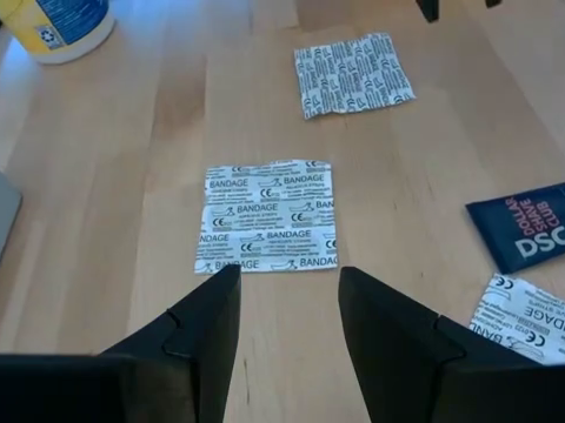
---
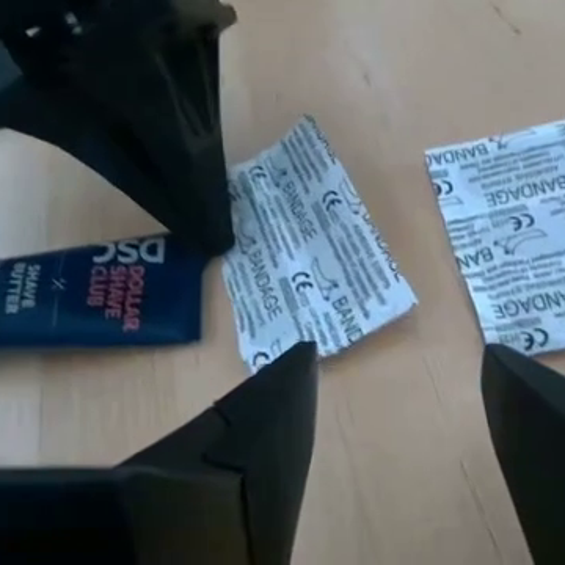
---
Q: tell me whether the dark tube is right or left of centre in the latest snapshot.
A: left
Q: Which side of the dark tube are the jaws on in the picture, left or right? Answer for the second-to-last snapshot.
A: left
